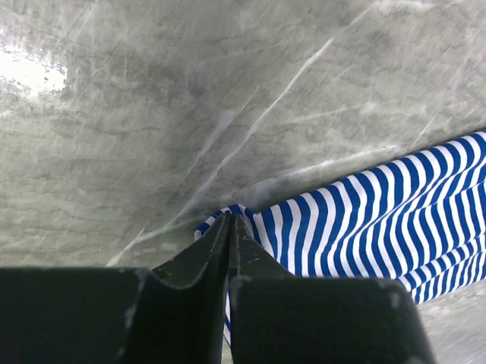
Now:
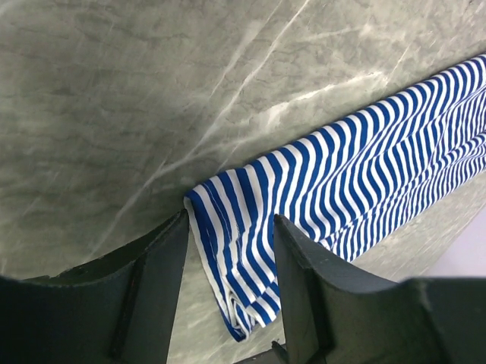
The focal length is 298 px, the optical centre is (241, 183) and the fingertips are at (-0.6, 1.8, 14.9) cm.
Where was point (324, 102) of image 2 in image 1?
[322, 177]
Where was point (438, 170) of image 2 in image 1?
out of view
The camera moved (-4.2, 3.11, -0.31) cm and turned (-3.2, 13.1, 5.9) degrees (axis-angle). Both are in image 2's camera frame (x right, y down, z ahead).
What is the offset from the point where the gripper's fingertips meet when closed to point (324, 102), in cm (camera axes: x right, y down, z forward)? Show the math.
Match in image 1: (322, 177)
Lens distortion: small
Corrected for the turn = (322, 177) rotated by (3.2, -13.1, -5.9) degrees = (250, 156)
Parallax in x = 250 - 324 = -74 px
Pixels from centre = 250 - 241 = 9 px
Depth = (focal length × move right - pixels from centre × move ahead) / parallax = (298 × (-4.2) - 9 × (-0.31)) / (-74) = (-1251.6 - (-2.79)) / (-74) = -1248.81 / (-74) = 16.9 cm
Right of the camera = (x - centre x) × depth / focal length = (324 - 241) × 16.9 / 298 = 4.7 cm
Down from the camera = (y - centre y) × depth / focal length = (102 - 183) × 16.9 / 298 = -4.6 cm
Offset = (right, down, depth) - fingertips = (4.7, -4.6, 16.9) - (-0.6, 1.8, 14.9) = (5.3, -6.4, 2.0) cm
Between the fingers? no
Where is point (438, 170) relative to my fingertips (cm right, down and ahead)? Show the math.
Match in image 1: out of view, so can't triangulate
Estimated depth ≈ 29.6 cm
Right of the camera ≈ 19.8 cm
Down from the camera ≈ -1.4 cm
Offset = (right, down, depth) - fingertips = (19.8, -1.4, 29.6) - (-0.6, 1.8, 14.9) = (20.4, -3.2, 14.7) cm
Between the fingers? no
